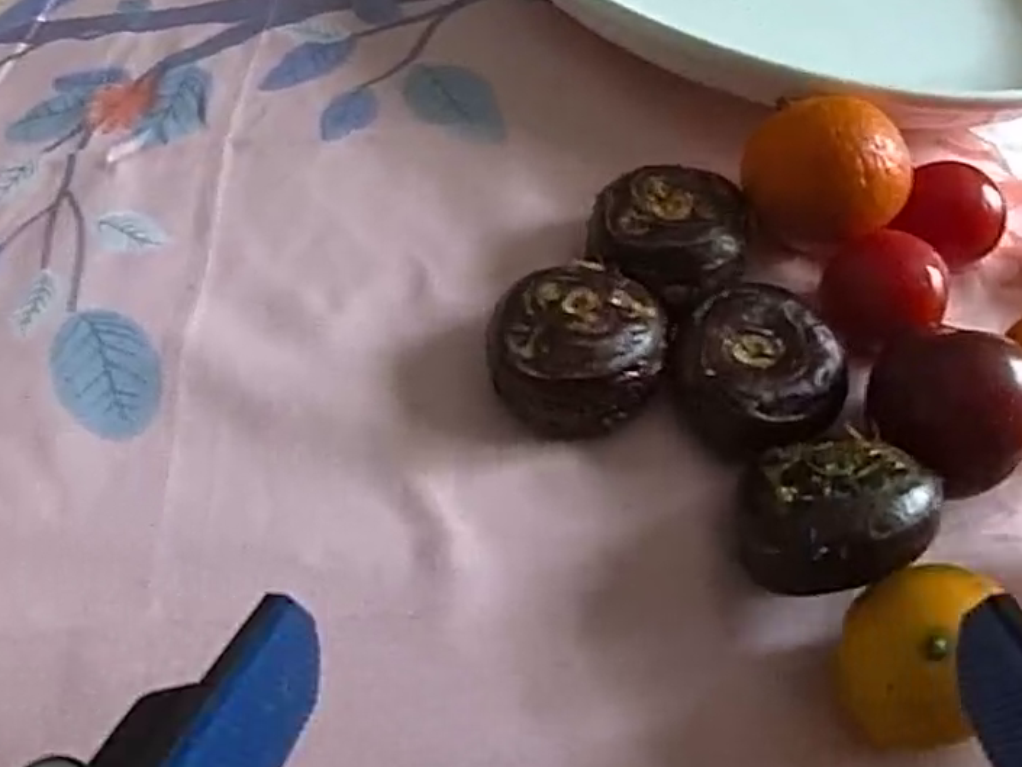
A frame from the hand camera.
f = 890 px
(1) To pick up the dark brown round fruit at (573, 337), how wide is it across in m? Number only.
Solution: 0.038
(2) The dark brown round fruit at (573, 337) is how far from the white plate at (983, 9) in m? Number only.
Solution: 0.248
